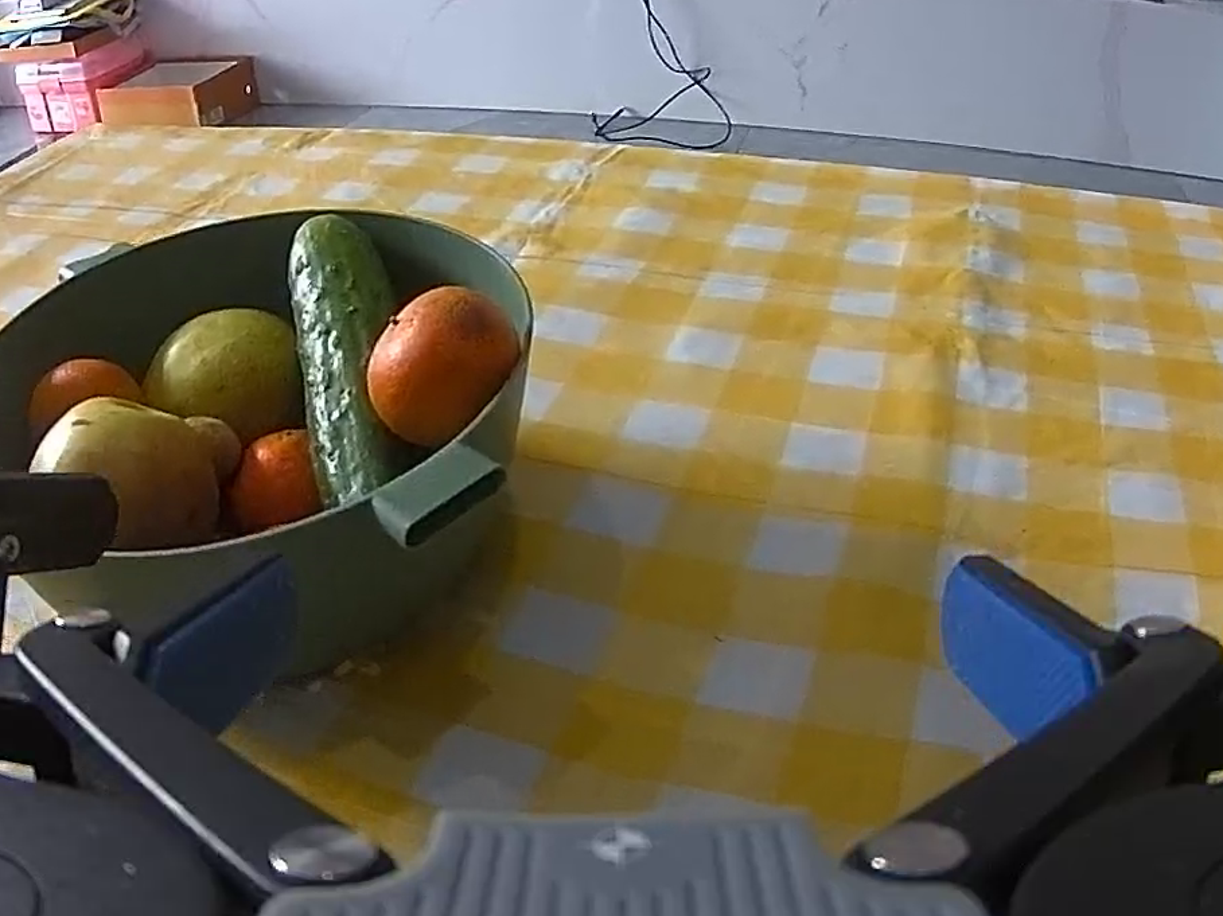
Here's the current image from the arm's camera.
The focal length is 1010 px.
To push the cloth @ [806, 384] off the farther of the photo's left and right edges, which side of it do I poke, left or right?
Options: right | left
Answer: right
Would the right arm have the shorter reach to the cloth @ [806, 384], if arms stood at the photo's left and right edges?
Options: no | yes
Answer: yes
